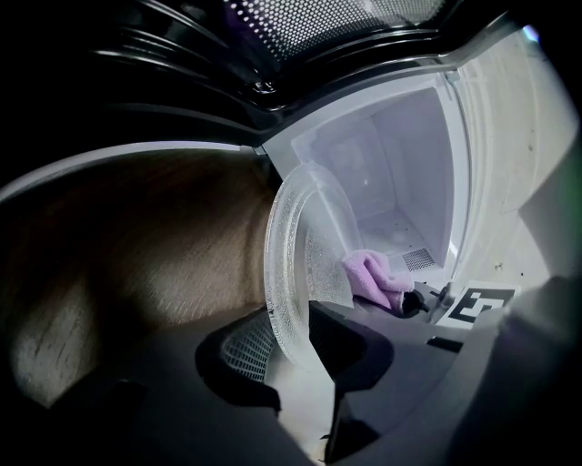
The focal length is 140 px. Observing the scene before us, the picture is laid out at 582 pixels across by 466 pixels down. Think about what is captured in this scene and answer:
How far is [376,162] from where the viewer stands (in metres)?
0.324

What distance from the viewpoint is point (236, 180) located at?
0.389 ft

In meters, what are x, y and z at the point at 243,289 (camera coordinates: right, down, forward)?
(-0.035, 0.041, 0.095)

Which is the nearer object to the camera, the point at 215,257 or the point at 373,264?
the point at 215,257

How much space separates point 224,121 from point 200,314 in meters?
0.114

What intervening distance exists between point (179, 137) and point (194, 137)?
0.033 feet

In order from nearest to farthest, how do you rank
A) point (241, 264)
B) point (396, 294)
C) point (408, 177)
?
point (241, 264)
point (396, 294)
point (408, 177)

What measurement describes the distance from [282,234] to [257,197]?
0.064 metres

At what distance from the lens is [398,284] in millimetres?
140

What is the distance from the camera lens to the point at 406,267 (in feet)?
0.738

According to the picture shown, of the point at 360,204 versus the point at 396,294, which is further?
the point at 360,204

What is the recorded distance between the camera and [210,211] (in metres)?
0.088

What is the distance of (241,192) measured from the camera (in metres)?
0.121

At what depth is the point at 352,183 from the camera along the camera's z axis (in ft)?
1.253

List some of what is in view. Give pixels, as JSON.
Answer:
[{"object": "clear glass turntable plate", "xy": [305, 265]}]

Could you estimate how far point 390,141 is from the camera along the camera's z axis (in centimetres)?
25.2

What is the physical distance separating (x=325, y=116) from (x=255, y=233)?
0.135 metres

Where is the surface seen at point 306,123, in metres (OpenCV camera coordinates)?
(0.017, -0.112, 0.115)
